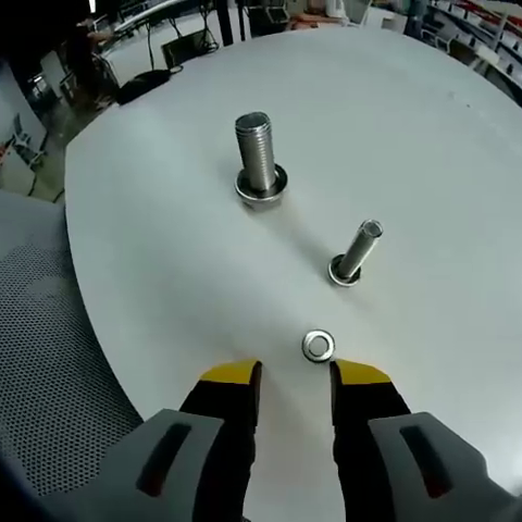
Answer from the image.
Input: Ignore everything else; how wide is the washer? (in centimetres) A rough figure will do.
Output: Best guess: 2cm.
Input: The table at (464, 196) is how far from the camera? (in centimetres) A rough figure will do.
Output: I'd estimate 17cm.
Input: What depth would a depth sensor at the camera report for the washer? (in centimetres) A rough figure will do.
Output: About 13cm from the camera.
